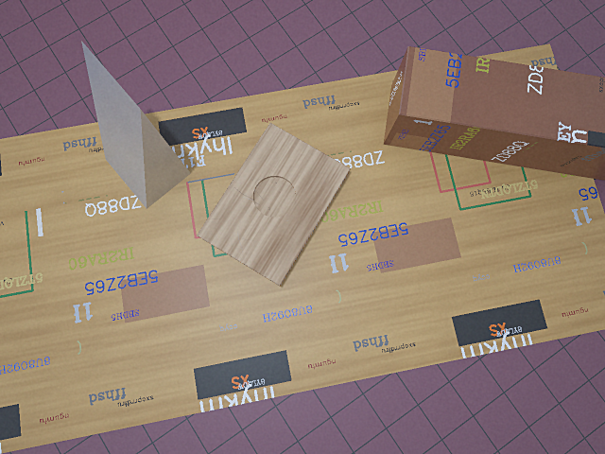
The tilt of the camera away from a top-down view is 10 deg.
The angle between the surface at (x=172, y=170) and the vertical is 0 deg.
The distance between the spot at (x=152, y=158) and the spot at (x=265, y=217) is 3.5 inches.
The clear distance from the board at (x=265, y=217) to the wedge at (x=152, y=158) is 1.3 inches.
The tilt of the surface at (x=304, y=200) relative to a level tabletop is 0 deg.
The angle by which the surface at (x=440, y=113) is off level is 0 deg.
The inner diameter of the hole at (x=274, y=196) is 1.3 inches.
